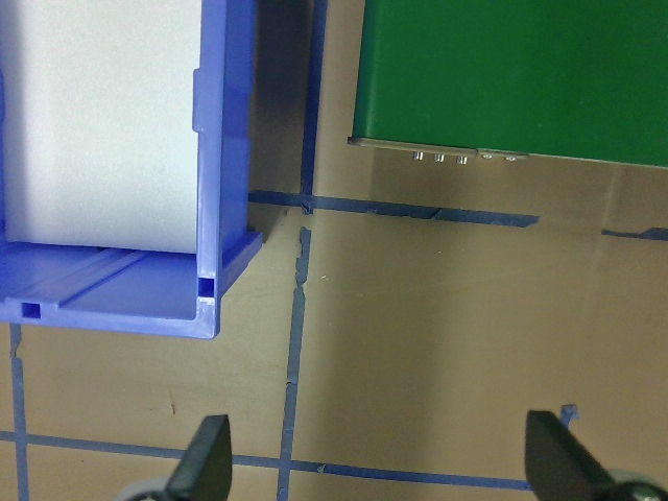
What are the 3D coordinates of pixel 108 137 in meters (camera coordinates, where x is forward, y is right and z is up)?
(0.345, -0.164, 0.081)

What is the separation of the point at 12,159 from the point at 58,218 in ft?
0.17

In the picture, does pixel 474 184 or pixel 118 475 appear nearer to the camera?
pixel 474 184

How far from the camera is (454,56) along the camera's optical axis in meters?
0.29

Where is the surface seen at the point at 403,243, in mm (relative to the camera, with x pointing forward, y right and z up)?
(386, 52, 6)

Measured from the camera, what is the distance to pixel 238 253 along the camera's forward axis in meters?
0.31

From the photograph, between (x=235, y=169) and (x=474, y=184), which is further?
(x=474, y=184)

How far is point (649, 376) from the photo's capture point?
1.322ft

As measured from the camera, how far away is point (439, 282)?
391mm

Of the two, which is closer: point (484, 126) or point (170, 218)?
point (484, 126)

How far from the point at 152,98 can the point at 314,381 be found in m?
0.26

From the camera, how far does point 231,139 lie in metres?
0.31

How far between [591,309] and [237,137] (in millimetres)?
308

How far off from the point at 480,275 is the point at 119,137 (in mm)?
292

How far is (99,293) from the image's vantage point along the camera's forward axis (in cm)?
28.4

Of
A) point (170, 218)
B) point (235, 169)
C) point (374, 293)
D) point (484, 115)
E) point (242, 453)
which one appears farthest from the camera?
point (242, 453)

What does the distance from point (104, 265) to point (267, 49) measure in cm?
19.4

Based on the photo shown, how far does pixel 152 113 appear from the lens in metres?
0.34

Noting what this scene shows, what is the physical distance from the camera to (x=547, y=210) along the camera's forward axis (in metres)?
0.38

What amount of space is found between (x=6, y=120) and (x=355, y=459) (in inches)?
15.16

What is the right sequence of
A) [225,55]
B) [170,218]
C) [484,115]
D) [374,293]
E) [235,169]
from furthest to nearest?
[374,293] > [170,218] > [235,169] > [484,115] > [225,55]

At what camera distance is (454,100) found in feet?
0.97

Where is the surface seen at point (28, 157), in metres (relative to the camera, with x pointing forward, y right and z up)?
(0.348, -0.223, 0.068)
